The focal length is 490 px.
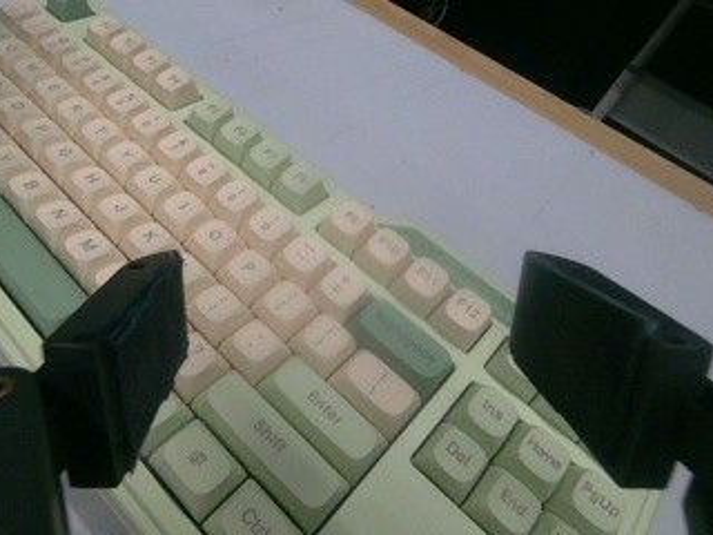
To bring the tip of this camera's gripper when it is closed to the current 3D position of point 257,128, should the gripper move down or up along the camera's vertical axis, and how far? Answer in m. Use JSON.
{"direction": "up", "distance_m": 0.069}

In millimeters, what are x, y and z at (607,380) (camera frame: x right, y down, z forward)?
(40, 18, 81)

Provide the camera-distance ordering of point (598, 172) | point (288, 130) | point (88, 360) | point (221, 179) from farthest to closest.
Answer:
1. point (598, 172)
2. point (288, 130)
3. point (221, 179)
4. point (88, 360)

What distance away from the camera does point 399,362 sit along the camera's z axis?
16.5cm

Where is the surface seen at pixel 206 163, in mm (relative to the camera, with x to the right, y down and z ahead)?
(-63, -43, 197)

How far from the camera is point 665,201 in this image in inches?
13.84

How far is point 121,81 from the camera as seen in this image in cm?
21.7

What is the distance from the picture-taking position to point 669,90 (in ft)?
4.57

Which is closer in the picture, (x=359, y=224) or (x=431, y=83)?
(x=359, y=224)

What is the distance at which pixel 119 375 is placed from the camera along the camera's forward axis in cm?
6.6

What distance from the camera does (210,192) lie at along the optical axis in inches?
7.56

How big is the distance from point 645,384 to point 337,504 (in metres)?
0.09

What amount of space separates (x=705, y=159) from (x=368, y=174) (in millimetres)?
1487

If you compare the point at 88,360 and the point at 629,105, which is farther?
the point at 629,105

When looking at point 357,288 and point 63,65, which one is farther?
point 63,65

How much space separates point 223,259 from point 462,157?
19.7 cm

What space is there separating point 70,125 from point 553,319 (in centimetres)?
20.4

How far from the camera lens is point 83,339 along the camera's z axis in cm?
6.3

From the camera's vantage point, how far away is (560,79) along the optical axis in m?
1.57

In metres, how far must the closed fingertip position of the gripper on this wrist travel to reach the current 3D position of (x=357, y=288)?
0.06

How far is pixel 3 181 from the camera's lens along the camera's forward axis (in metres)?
0.17

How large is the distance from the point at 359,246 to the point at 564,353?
112mm

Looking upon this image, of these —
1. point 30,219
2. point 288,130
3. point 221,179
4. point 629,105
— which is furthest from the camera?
point 629,105

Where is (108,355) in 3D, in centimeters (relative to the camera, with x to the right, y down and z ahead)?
(-3.4, 1.2, 6.4)

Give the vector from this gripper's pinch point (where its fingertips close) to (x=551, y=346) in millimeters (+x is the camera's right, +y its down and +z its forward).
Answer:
(38, 8, -19)

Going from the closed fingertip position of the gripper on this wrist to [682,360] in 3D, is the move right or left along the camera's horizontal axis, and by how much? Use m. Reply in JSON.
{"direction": "right", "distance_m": 0.047}

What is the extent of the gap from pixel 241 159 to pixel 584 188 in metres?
0.24
